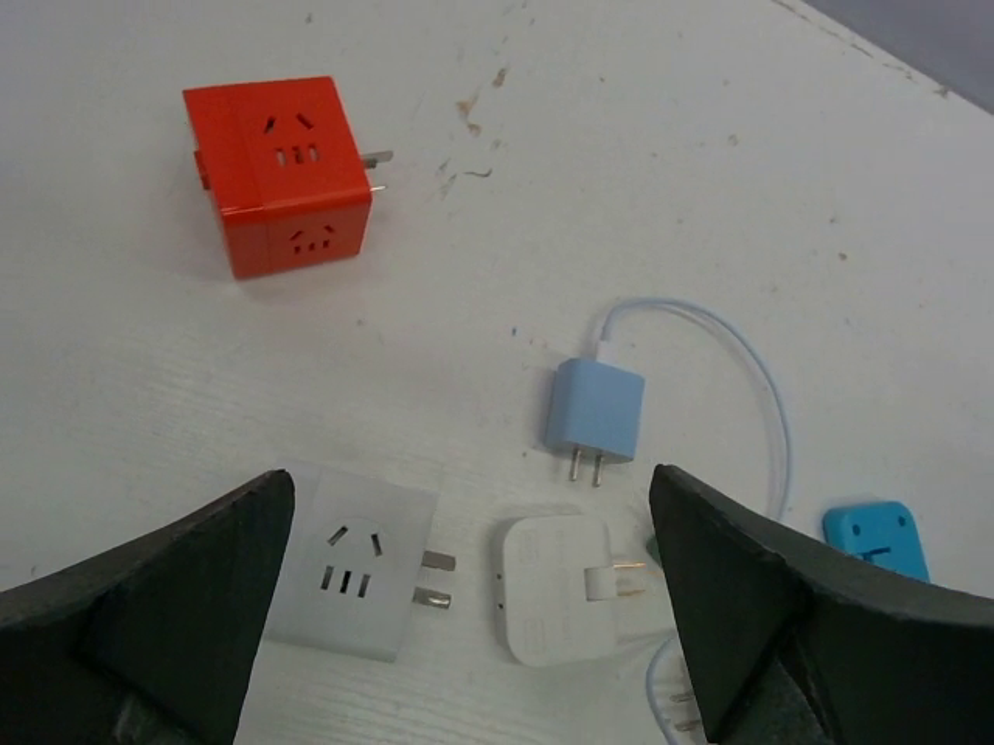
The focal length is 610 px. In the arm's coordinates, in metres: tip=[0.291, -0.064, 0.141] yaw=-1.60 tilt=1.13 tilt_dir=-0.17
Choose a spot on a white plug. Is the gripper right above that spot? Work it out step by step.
White plug: at (559, 587)
Where the gripper would land: (417, 499)
Offset right in the picture ≈ 0.074 m
Offset up in the picture ≈ -0.035 m
Picture right, in the arm's axes = (cos(yaw), sin(yaw)) = (cos(-1.60), sin(-1.60)) = (-0.029, -1.000)
Picture up, in the arm's axes = (-sin(yaw), cos(yaw)) = (1.000, -0.029)
Move = offset right × picture right + offset up × picture up = 0.074 × (-0.029, -1.000) + (-0.035) × (1.000, -0.029) = (-0.037, -0.073) m
New position = tip + move = (0.291, -0.064) + (-0.037, -0.073) = (0.254, -0.137) m
Length of the move = √((-0.037)² + (-0.073)²) = 0.082 m
Lined up (within 0.02 m)? 0.082 ≥ 0.02, so no
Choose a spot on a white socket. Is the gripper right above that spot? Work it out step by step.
White socket: at (359, 579)
Where the gripper would land: (417, 499)
Offset right in the picture ≈ -0.018 m
Offset up in the picture ≈ -0.028 m
Picture right, in the arm's axes = (cos(yaw), sin(yaw)) = (cos(-1.60), sin(-1.60)) = (-0.029, -1.000)
Picture up, in the arm's axes = (-sin(yaw), cos(yaw)) = (1.000, -0.029)
Move = offset right × picture right + offset up × picture up = -0.018 × (-0.029, -1.000) + (-0.028) × (1.000, -0.029) = (-0.027, 0.019) m
New position = tip + move = (0.291, -0.064) + (-0.027, 0.019) = (0.264, -0.045) m
Length of the move = √((-0.027)² + 0.019²) = 0.033 m
Lined up (within 0.02 m)? 0.033 ≥ 0.02, so no
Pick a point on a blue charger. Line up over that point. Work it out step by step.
Blue charger: at (594, 410)
Where the gripper would land: (417, 499)
Offset right in the picture ≈ 0.089 m
Offset up in the picture ≈ 0.046 m
Picture right, in the arm's axes = (cos(yaw), sin(yaw)) = (cos(-1.60), sin(-1.60)) = (-0.029, -1.000)
Picture up, in the arm's axes = (-sin(yaw), cos(yaw)) = (1.000, -0.029)
Move = offset right × picture right + offset up × picture up = 0.089 × (-0.029, -1.000) + 0.046 × (1.000, -0.029) = (0.043, -0.090) m
New position = tip + move = (0.291, -0.064) + (0.043, -0.090) = (0.334, -0.154) m
Length of the move = √(0.043² + (-0.090)²) = 0.100 m
Lined up before moving (within 0.02 m)? 0.100 ≥ 0.02, so no
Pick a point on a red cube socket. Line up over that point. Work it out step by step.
Red cube socket: at (281, 174)
Where the gripper would land: (417, 499)
Offset right in the picture ≈ -0.058 m
Offset up in the picture ≈ 0.121 m
Picture right, in the arm's axes = (cos(yaw), sin(yaw)) = (cos(-1.60), sin(-1.60)) = (-0.029, -1.000)
Picture up, in the arm's axes = (-sin(yaw), cos(yaw)) = (1.000, -0.029)
Move = offset right × picture right + offset up × picture up = -0.058 × (-0.029, -1.000) + 0.121 × (1.000, -0.029) = (0.123, 0.054) m
New position = tip + move = (0.291, -0.064) + (0.123, 0.054) = (0.414, -0.010) m
Length of the move = √(0.123² + 0.054²) = 0.134 m
Lined up before moving (within 0.02 m)? 0.134 ≥ 0.02, so no
